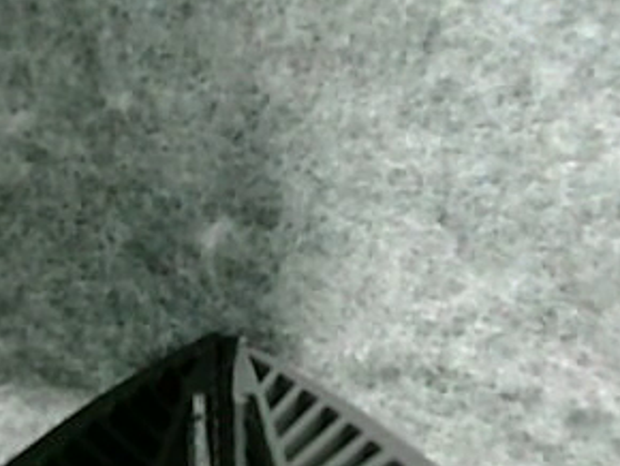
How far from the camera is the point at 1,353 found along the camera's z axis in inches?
4.92

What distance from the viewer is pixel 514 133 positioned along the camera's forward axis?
0.408 ft

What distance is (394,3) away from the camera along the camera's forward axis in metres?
0.119

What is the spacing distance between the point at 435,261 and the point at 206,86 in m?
0.037

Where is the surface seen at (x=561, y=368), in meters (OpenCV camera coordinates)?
(0.033, 0.018, 0.131)

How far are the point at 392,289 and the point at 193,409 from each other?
0.098ft

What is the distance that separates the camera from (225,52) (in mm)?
118

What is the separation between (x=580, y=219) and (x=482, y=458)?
34 millimetres

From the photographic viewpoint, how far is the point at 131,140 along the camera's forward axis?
0.118m

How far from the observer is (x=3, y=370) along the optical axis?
0.412 ft

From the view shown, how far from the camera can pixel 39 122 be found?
116mm

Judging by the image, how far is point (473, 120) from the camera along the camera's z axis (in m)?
0.123

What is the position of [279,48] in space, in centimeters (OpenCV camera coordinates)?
(-0.4, -2.3, 11.9)

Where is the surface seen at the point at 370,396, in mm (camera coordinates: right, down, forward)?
(8, 22, 130)

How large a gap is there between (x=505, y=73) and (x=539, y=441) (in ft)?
0.160

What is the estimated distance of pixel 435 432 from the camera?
0.131 metres

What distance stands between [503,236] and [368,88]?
0.026 metres
